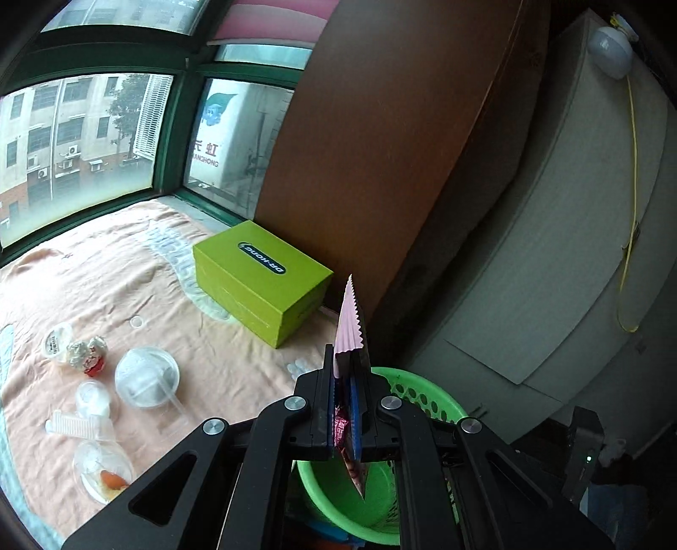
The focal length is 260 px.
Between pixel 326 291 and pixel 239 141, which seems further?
pixel 239 141

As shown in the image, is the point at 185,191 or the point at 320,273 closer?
the point at 320,273

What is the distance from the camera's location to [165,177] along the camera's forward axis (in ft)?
2.095

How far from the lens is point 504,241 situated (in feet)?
1.766

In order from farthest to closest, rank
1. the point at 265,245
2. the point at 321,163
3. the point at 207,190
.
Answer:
the point at 207,190 → the point at 265,245 → the point at 321,163

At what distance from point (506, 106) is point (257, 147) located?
931 millimetres

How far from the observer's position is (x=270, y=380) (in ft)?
1.139

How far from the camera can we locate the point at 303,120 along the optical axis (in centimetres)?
37.7

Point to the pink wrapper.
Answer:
(350,325)

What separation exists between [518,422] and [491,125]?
103.2 centimetres

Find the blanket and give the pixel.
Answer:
[105, 278]

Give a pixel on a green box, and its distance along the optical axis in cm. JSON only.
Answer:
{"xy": [262, 278], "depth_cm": 38.1}

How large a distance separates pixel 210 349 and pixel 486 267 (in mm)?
629

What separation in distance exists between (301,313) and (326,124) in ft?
1.035

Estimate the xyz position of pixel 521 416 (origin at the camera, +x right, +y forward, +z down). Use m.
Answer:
(0.711, 0.728, 0.498)

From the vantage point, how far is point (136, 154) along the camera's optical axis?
0.533 meters

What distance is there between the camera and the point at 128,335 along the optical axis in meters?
0.298

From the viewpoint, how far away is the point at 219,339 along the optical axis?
0.370 metres

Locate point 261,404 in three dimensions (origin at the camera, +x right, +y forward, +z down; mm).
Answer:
(-102, 313, 156)

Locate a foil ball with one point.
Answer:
(86, 352)

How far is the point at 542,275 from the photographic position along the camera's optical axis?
52.0 centimetres
